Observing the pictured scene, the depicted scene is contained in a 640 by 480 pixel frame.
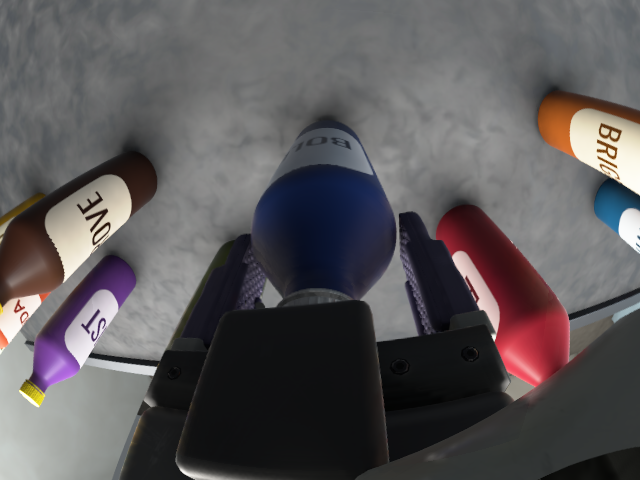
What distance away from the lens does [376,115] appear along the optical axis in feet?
0.925

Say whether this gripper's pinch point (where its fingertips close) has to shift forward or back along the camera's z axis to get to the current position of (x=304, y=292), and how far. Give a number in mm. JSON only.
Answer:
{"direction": "back", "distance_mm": 70}

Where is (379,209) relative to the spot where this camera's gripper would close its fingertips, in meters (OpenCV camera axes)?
(0.021, -0.016, -0.033)

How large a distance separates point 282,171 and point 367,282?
0.226 feet

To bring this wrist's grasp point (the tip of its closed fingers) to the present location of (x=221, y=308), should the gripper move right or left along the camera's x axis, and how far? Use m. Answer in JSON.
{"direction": "left", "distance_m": 0.043}

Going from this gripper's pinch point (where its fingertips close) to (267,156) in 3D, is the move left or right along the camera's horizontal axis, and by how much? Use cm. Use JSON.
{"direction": "left", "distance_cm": 6.2}

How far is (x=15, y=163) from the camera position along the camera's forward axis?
0.303m

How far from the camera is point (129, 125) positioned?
0.943 feet

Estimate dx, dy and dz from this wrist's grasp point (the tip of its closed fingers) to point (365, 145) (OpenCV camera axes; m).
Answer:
(0.044, -0.103, 0.141)

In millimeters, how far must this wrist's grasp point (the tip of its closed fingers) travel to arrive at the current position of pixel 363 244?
47

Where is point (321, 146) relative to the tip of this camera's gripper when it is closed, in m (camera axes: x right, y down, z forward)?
(-0.004, -0.057, 0.007)

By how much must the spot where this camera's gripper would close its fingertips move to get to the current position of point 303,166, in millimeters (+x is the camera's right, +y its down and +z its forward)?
(-12, -37, -25)

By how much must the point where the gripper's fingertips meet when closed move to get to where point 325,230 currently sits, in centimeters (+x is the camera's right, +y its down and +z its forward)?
(-0.3, -0.6, -4.9)

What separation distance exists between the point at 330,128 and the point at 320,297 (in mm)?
180

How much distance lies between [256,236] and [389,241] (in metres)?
0.060

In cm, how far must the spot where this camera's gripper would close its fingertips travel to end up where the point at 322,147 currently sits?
5.6

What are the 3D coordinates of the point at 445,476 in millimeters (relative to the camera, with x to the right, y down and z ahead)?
(9, 16, 14)

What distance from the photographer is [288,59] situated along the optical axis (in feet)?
0.836

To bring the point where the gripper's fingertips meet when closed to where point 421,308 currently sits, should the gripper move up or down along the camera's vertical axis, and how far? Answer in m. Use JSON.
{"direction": "down", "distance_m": 0.025}

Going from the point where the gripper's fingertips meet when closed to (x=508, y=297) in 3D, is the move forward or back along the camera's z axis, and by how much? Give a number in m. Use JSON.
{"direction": "forward", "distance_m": 0.037}
